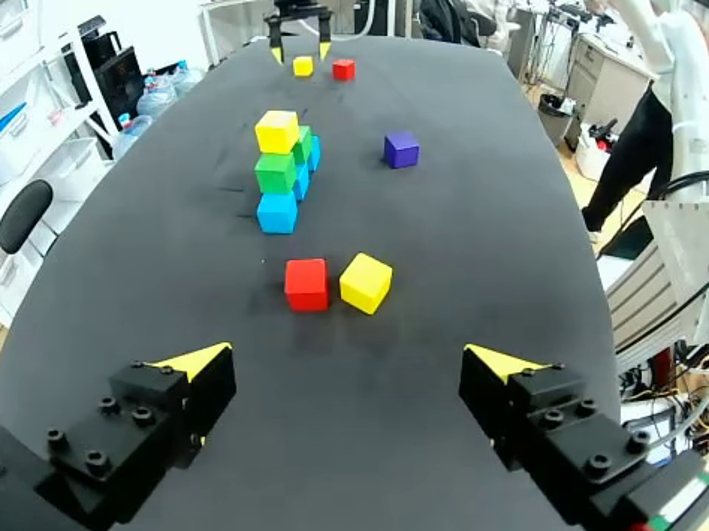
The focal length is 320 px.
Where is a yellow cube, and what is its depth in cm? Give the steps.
Pixel: (364, 283)
Opposite edges: (353, 304), (377, 261)
Span in the image = sqrt((377 - 353)**2 + (304 - 261)**2) = 49 px
True span ~ 3.9 cm
Depth = focal length * true span / span in the image = 320 * 3.9 / 49 = 25.5 cm
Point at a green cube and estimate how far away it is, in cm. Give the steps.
Pixel: (274, 168)
Opposite edges: (275, 154), (275, 192)
Span in the image = 192 - 154 = 38 px
True span ~ 3.5 cm
Depth = focal length * true span / span in the image = 320 * 3.5 / 38 = 29.5 cm
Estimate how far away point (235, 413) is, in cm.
19.8
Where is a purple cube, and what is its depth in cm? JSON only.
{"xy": [400, 144], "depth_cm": 34.4}
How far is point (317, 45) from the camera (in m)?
0.684
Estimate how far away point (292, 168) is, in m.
0.292
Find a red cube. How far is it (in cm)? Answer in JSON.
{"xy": [307, 286], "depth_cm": 23.6}
